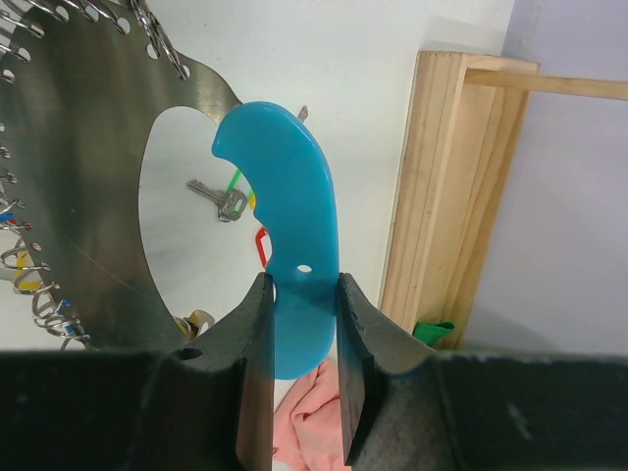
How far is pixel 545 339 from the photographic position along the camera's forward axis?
0.624m

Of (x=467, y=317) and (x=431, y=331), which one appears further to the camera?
(x=467, y=317)

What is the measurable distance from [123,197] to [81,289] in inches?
1.84

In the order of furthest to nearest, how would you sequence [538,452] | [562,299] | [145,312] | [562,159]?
[562,299] > [562,159] > [145,312] > [538,452]

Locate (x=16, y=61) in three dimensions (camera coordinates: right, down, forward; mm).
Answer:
(-89, -52, 113)

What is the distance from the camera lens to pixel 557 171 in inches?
21.92

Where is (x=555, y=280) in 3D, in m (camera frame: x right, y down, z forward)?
(0.378, 0.067, 0.592)

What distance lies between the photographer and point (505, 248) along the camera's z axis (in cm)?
63.7

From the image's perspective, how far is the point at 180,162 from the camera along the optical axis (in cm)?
26.2

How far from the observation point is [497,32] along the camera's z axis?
0.516 metres

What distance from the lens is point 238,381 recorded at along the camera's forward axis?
0.061 meters

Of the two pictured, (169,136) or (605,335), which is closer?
(169,136)

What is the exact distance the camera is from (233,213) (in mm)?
304

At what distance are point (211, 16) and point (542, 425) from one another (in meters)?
0.276

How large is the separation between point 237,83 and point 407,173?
248mm

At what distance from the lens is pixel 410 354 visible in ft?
0.239

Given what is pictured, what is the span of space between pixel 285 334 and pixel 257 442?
0.204 ft
